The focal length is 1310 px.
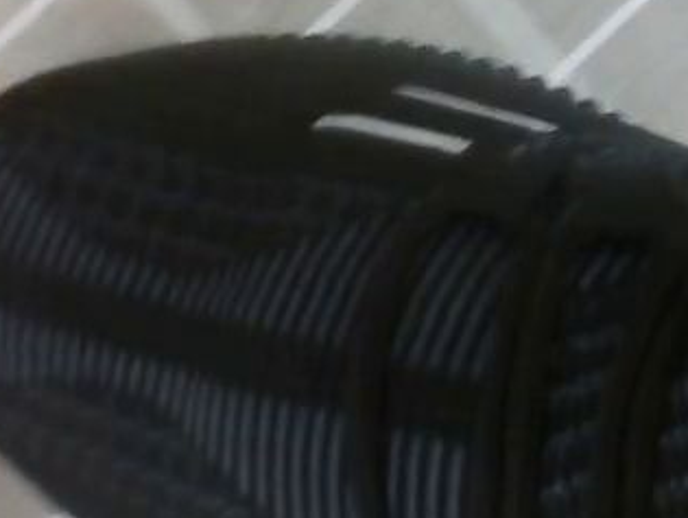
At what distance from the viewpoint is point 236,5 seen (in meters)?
0.263

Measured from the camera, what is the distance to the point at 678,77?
0.263 metres

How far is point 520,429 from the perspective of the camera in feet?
0.513

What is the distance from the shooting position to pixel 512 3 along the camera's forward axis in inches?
10.35

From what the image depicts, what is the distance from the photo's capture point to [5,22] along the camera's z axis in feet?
0.863

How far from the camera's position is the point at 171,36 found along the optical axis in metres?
0.263

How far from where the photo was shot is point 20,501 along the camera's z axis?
0.863ft
